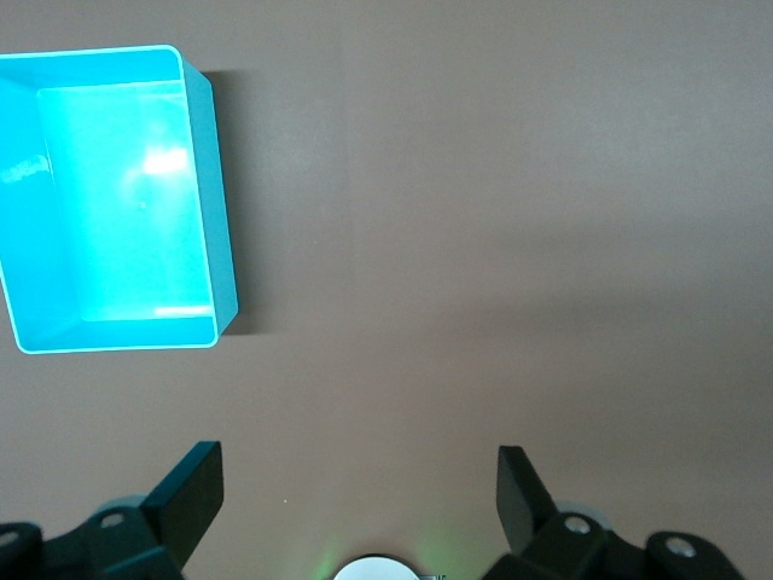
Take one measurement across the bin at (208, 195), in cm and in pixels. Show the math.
Physical size: about 32.5 cm
Edges: (106, 48), (121, 350)
Size in the image = sqrt((121 - 106)^2 + (350 - 48)^2) = 302 px
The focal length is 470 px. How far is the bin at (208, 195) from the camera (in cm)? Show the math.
Depth = focal length * physical size / size in the image = 470 * 32.5 / 302 = 50.6 cm
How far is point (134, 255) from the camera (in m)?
0.614
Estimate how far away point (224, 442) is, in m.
0.673
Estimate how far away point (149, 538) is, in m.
0.098
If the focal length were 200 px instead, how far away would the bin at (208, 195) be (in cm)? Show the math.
Depth = focal length * physical size / size in the image = 200 * 32.5 / 302 = 21.5 cm
